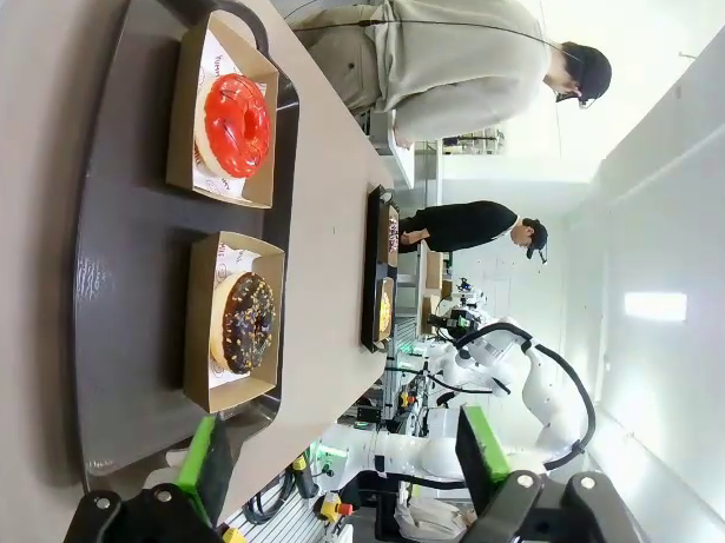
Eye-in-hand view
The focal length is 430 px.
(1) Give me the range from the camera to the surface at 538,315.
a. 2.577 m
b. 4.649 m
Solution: b
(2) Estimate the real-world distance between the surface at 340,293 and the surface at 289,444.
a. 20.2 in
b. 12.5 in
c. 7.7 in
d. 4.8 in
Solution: b
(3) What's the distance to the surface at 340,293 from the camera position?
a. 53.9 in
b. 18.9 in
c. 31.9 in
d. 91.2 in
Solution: c
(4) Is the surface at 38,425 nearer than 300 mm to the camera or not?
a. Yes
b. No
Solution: a
